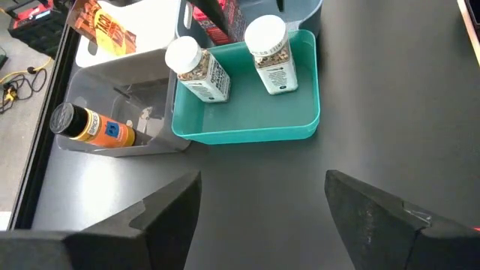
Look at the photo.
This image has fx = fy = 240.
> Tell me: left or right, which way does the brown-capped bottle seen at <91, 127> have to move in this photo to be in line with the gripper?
right
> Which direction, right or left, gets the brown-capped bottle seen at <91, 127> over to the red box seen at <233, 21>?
right
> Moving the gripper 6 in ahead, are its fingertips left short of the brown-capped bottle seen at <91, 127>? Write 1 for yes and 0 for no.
1
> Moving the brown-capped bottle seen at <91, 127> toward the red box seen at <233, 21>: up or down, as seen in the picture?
up
